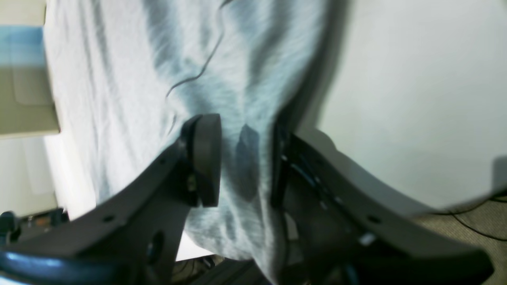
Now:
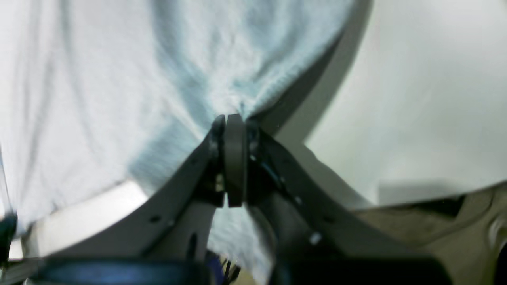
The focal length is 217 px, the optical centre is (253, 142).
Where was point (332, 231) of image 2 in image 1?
on the gripper
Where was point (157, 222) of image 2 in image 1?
on the gripper
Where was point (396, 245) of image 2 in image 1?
on the gripper
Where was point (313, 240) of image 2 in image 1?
on the gripper
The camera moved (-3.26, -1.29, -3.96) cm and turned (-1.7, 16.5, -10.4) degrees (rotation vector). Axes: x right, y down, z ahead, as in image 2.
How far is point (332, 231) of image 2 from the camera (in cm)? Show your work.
In image 1: it moves with the camera, so can't triangulate
Depth ~ 5.4 cm
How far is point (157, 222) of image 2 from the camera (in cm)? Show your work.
In image 1: it moves with the camera, so can't triangulate
Depth ~ 5.7 cm
